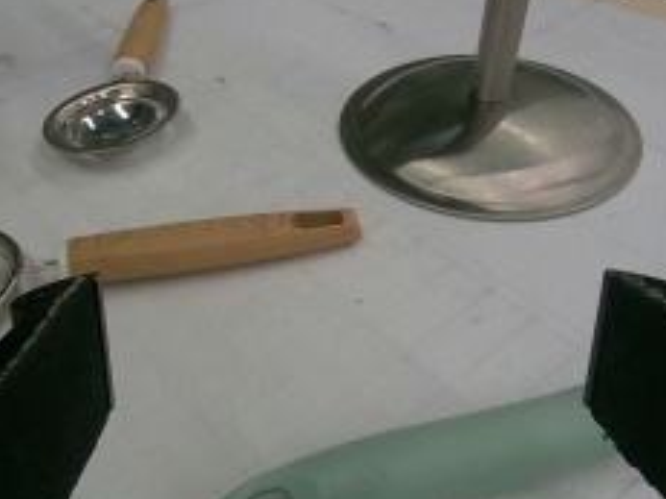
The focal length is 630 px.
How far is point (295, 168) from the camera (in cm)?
30.7
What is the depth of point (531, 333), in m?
0.224
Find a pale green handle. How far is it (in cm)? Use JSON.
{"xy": [419, 468], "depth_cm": 17.2}
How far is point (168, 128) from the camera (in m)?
0.343
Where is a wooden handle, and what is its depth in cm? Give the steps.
Location: (220, 243)
Edges: (66, 264), (355, 223)
Apparent span = sqrt((355 - 66)**2 + (264 - 223)**2) = 292 px
True span ~ 11.6 cm
Distance from the camera = focal length * true span / apparent span = 630 * 11.6 / 292 = 25.0 cm
